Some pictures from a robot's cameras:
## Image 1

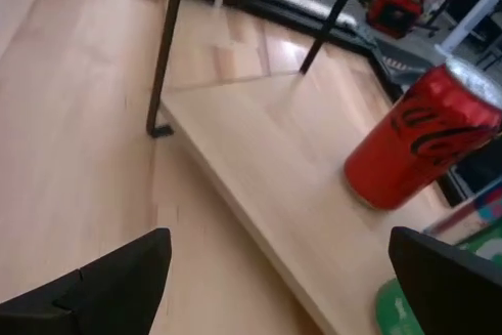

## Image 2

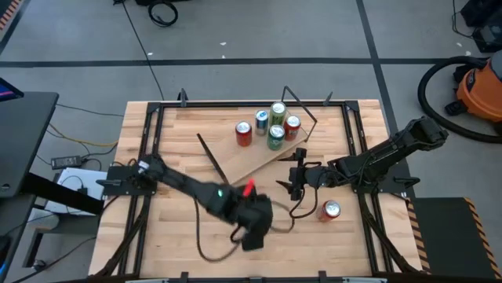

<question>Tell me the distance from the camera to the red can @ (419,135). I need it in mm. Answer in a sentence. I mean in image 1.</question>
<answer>The red can @ (419,135) sits 246mm from the camera.</answer>
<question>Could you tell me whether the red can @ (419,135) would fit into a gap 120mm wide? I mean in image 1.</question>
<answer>Yes.</answer>
